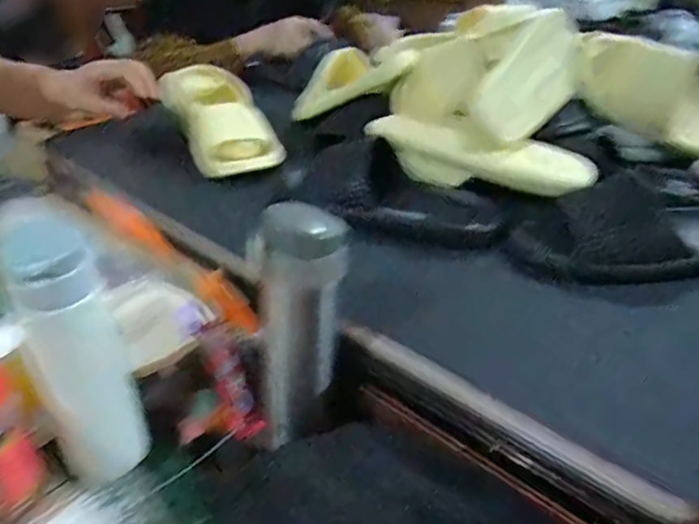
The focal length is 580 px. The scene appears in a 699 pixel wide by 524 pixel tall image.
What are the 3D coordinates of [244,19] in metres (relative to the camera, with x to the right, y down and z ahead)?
(-0.254, -0.586, 1.406)

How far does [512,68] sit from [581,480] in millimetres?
490

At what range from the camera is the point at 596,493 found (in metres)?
0.391

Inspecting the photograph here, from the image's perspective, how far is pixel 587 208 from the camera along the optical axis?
0.599m

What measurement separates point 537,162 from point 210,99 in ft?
1.745

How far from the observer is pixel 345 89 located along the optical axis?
889 millimetres

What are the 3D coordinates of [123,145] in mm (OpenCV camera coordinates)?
(-328, -169, 843)

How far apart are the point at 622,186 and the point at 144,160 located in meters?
0.632

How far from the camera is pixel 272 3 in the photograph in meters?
1.375

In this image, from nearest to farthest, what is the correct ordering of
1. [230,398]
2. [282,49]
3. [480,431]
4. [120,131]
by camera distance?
[480,431] → [230,398] → [120,131] → [282,49]

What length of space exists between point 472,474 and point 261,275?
0.230m

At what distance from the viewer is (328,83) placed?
0.905 metres

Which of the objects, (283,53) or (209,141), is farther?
(283,53)

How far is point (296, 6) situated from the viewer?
4.483 feet

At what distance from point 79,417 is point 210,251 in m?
0.220

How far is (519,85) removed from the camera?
2.343 ft

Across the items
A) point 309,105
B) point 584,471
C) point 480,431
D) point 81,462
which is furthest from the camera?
point 309,105

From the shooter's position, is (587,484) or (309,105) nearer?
(587,484)

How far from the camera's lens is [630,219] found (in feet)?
1.916

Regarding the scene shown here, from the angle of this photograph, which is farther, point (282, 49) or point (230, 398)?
point (282, 49)

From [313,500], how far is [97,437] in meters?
0.190

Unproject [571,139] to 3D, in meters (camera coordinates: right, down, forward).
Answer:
(0.281, -0.154, 0.734)

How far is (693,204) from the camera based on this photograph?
620 mm
